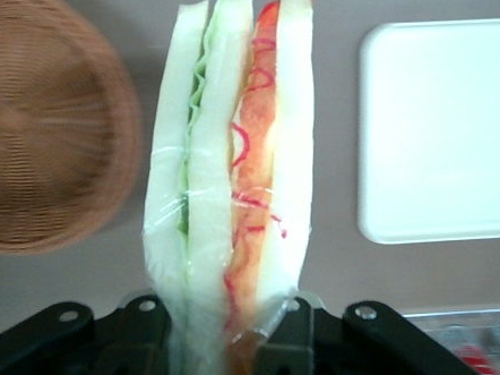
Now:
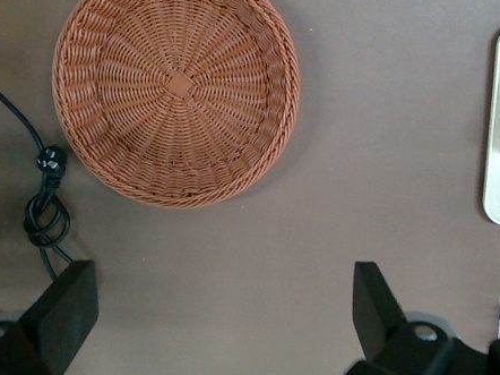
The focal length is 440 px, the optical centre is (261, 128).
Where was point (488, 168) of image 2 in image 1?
[365, 185]
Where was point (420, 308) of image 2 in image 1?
hidden
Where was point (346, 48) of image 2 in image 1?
hidden
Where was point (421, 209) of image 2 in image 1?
hidden
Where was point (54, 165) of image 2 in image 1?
out of view
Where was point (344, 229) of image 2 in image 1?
hidden
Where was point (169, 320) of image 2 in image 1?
hidden
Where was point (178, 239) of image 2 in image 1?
[43, 277]
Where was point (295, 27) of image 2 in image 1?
[137, 45]
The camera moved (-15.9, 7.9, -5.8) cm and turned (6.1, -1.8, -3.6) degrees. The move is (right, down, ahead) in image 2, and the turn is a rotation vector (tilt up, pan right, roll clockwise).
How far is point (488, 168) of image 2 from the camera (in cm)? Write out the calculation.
Same point in image 1: (365, 185)
Lens distortion: small
With the camera's turn undone = (365, 185) rotated by (-6.1, 1.8, 3.6) degrees = (377, 241)
Shift in x = 377 - 488 = -111 px
Pixels from centre = 377 - 261 = 116 px
Depth = (focal length * move right - pixels from centre * move ahead) / shift = (440 * (-15.9) - 116 * (-5.8)) / (-111) = (-6996 - (-672.8)) / (-111) = -6323.2 / (-111) = 57.0 cm
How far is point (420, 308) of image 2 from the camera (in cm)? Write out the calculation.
Same point in image 1: hidden, so can't triangulate
Depth by eye: about 60.4 cm
